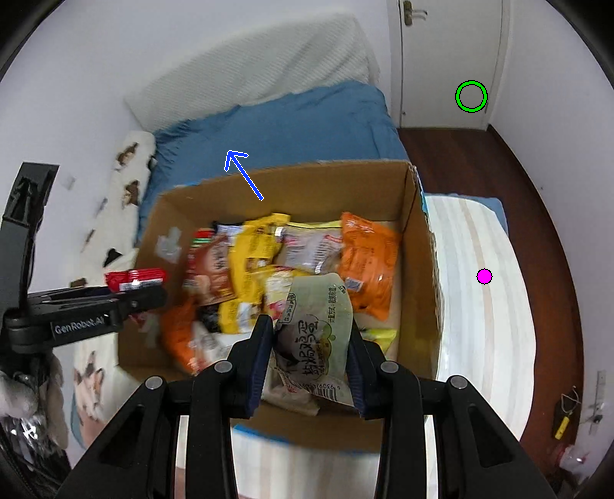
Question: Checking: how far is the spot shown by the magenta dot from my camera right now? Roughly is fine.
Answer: Depth: 0.23 meters.

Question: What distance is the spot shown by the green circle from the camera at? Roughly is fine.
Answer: It's 1.10 meters away.

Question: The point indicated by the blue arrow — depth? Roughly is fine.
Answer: Somewhere near 1.01 meters.

